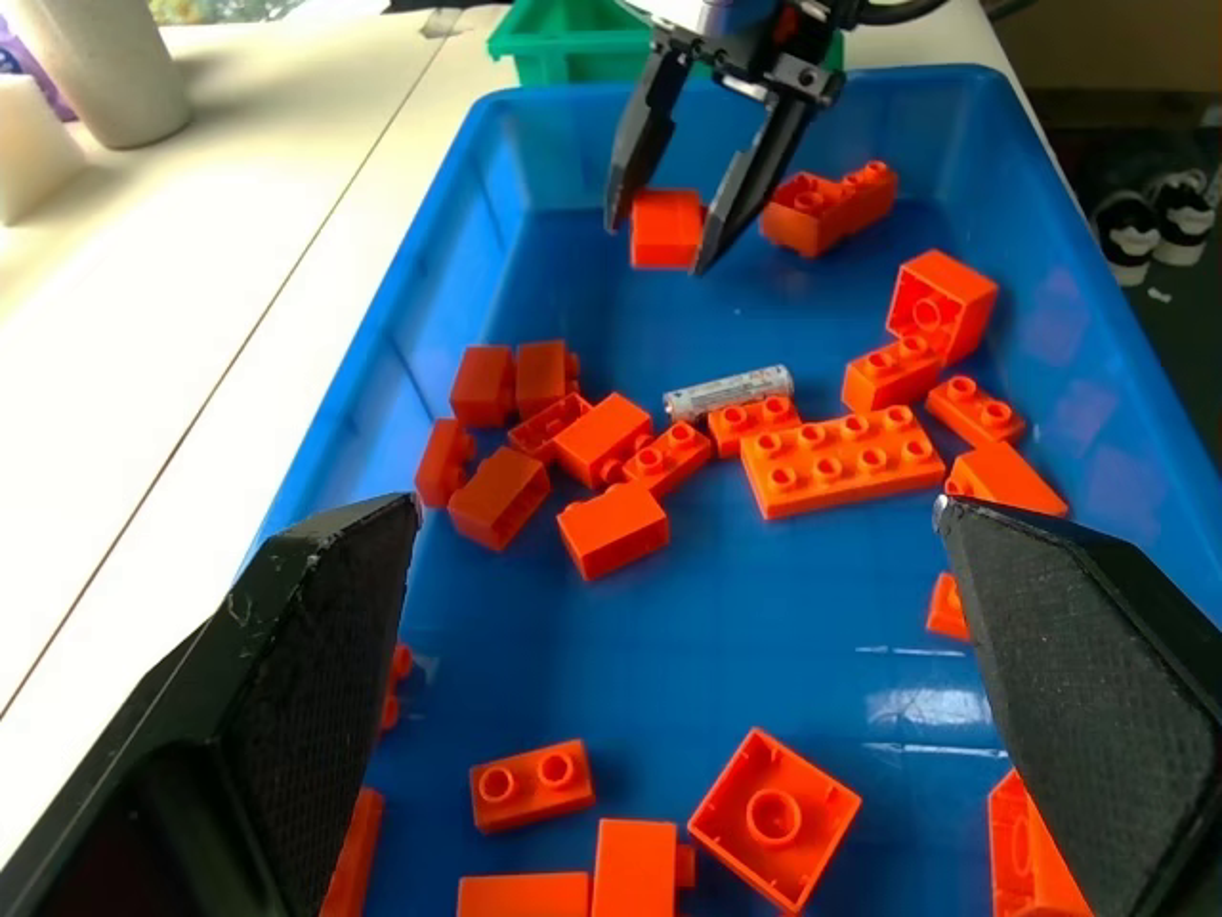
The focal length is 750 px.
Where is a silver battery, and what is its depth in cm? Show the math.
Position in the image: (690, 402)
Opposite edges: (667, 410), (791, 377)
Size in pixels = sqrt((791 - 667)**2 + (410 - 377)**2) = 128 px
Physical size ~ 4.5 cm
Distance = focal length * physical size / size in pixels = 750 * 4.5 / 128 = 26.4 cm
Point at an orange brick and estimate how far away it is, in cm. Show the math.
Position in the image: (527, 788)
Opposite edges: (472, 802), (588, 772)
Size in pixels = sqrt((588 - 472)**2 + (802 - 772)**2) = 120 px
Physical size ~ 2.9 cm
Distance = focal length * physical size / size in pixels = 750 * 2.9 / 120 = 18.1 cm
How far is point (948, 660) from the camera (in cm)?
20.3
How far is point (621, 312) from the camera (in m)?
0.314
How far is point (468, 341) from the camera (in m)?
0.299
